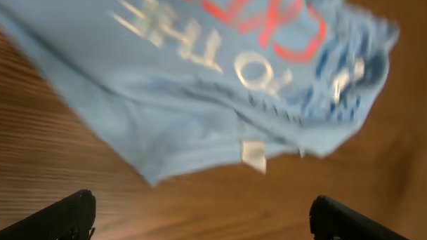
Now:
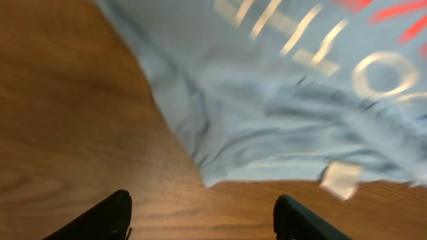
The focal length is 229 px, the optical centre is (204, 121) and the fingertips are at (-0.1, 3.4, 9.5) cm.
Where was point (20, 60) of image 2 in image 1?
out of view
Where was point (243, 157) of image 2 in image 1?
[173, 150]
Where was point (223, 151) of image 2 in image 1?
[154, 147]
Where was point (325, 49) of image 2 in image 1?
[211, 53]
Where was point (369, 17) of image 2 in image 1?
[235, 29]
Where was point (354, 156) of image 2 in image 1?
[255, 135]
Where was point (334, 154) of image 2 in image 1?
[241, 135]
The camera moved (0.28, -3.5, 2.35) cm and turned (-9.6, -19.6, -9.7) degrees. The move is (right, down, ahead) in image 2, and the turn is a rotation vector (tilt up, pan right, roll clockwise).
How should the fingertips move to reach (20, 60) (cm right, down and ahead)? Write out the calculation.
In image 1: out of view, so can't triangulate
Depth by eye ≈ 14.4 cm
Right of the camera ≈ -11.7 cm
Down from the camera ≈ -4.0 cm
From the fingertips = (right, down, depth) - fingertips = (-11.7, -4.0, 14.4) - (-0.1, 3.4, 9.5) = (-11.6, -7.4, 4.9) cm
Would closing now pinch that exact spot? no
